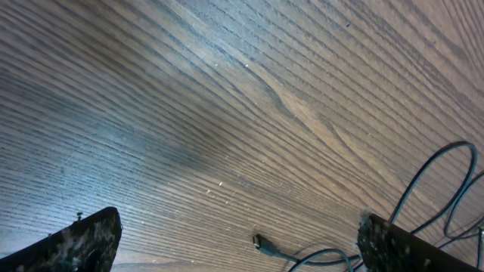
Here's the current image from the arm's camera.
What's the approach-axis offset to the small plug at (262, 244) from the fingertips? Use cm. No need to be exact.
9 cm
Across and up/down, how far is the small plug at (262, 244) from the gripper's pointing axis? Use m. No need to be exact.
right: 0.02 m / down: 0.12 m
